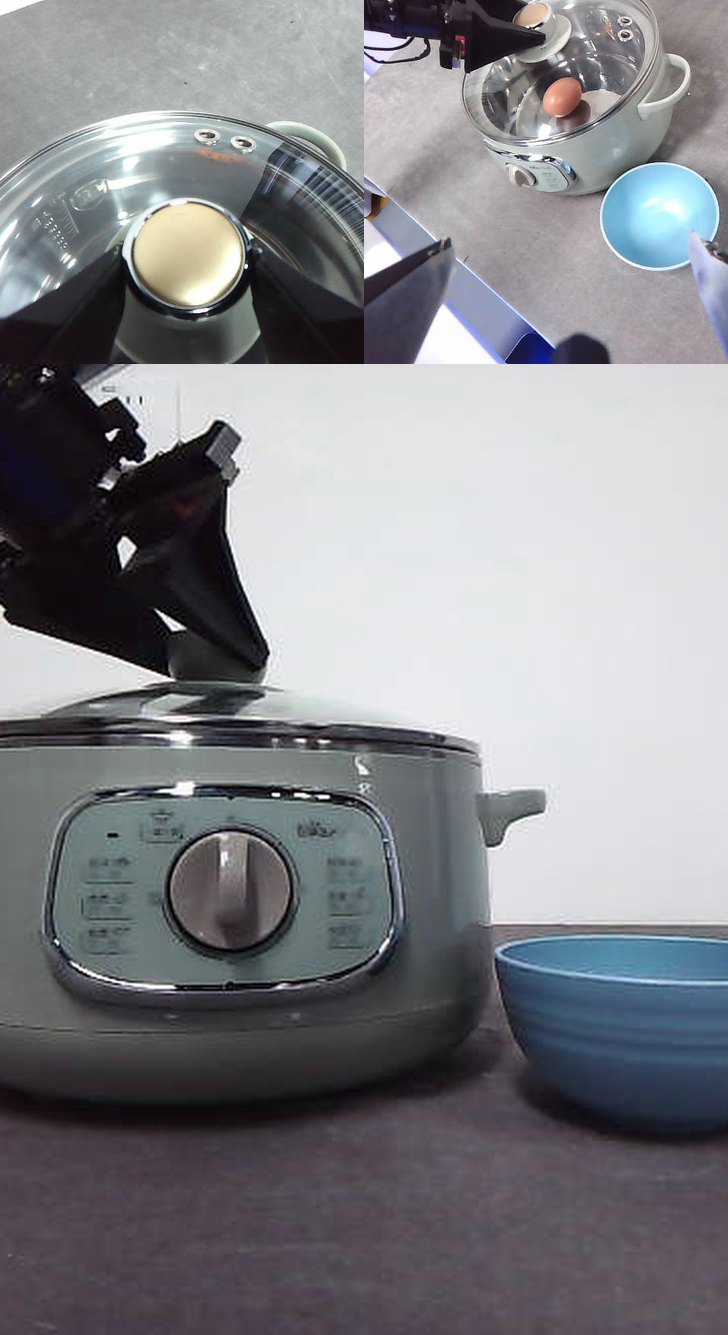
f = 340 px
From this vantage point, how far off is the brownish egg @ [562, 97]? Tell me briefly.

It's roughly 43.2 cm from the lens.

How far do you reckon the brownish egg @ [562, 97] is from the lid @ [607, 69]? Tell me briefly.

approx 9.0 cm

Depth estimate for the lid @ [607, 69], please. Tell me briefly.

I'd estimate 47.1 cm.

